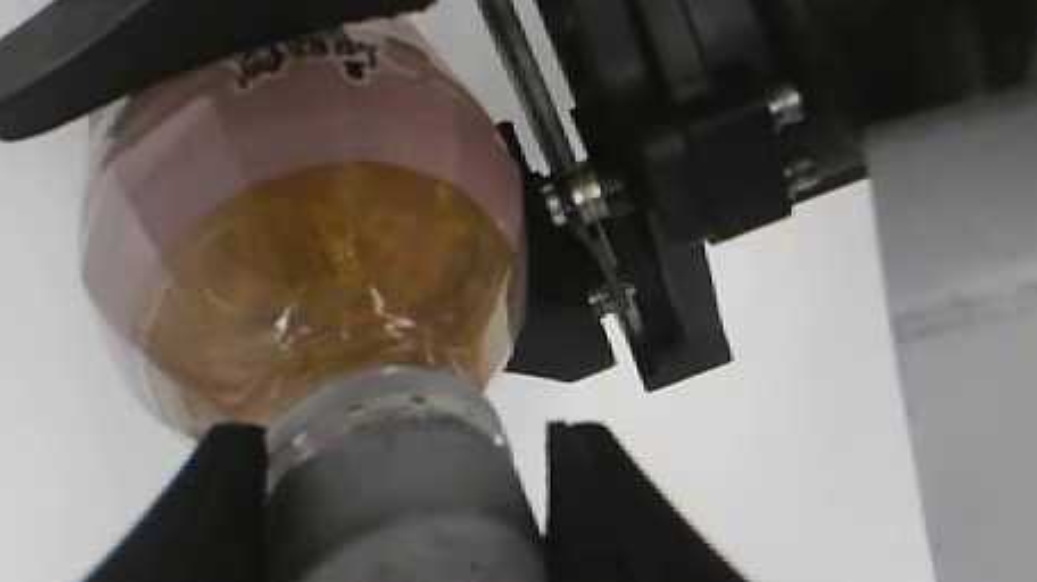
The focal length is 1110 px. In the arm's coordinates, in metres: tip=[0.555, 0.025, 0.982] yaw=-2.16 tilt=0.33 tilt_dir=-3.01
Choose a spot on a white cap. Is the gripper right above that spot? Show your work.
White cap: pixel (399, 571)
Going straight down, the gripper lands at: (410, 518)
Offset right in the image ≈ -0.003 m
Offset up in the image ≈ 0.005 m, ignoring height (the point only appears below the landing spot because of the viewpoint)
Image right, in the arm's axes = (cos(yaw), sin(yaw)) = (cos(-2.16), sin(-2.16)) = (-0.556, -0.831)
Image up, in the arm's axes = (-sin(yaw), cos(yaw)) = (0.831, -0.556)
Move = offset right * image right + offset up * image up = -0.003 * (-0.556, -0.831) + 0.005 * (0.831, -0.556) = (0.006, 0.000) m
New position = tip + move = (0.555, 0.025) + (0.006, 0.000) = (0.561, 0.025) m
Length of the move = sqrt(0.006^2 + 0.000^2) = 0.006 m
Lined up (within 0.02 m)? 0.006 < 0.02, so yes
